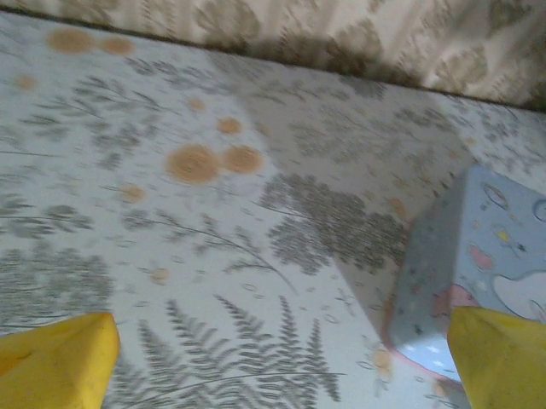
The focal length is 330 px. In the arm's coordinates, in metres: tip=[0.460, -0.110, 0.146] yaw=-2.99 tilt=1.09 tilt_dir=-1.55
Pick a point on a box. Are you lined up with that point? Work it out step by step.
Box: pixel (476, 251)
Where the gripper would land, going straight down: (230, 385)
Gap right in the image ~ 0.129 m
Gap up in the image ~ 0.061 m
Image right, in the arm's axes = (cos(yaw), sin(yaw)) = (cos(-2.99), sin(-2.99)) = (-0.989, -0.151)
Image up, in the arm's axes = (-sin(yaw), cos(yaw)) = (0.151, -0.989)
Move = gap right * image right + gap up * image up = 0.129 * (-0.989, -0.151) + 0.061 * (0.151, -0.989) = (-0.118, -0.080) m
Target = tip + move = (0.460, -0.110) + (-0.118, -0.080) = (0.342, -0.190) m
Distance to move = sqrt((-0.118)**2 + (-0.080)**2) = 0.143 m
Lined up (within 0.02 m)? 0.143 >= 0.02, so no
